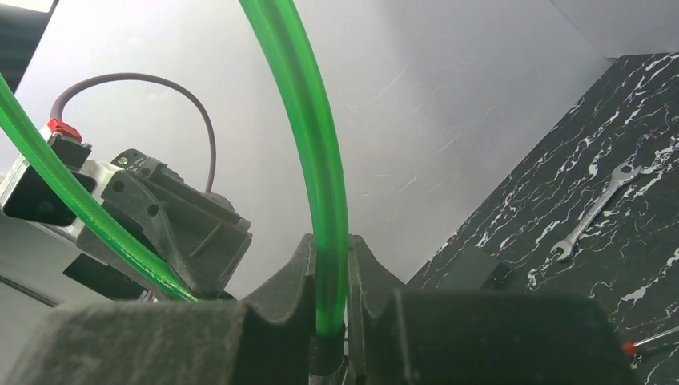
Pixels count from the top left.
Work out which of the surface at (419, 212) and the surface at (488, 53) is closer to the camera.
The surface at (488, 53).
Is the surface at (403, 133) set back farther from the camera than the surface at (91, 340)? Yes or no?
Yes.
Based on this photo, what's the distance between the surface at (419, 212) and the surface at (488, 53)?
38.2 cm.
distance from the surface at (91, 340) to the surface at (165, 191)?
22.6 cm.
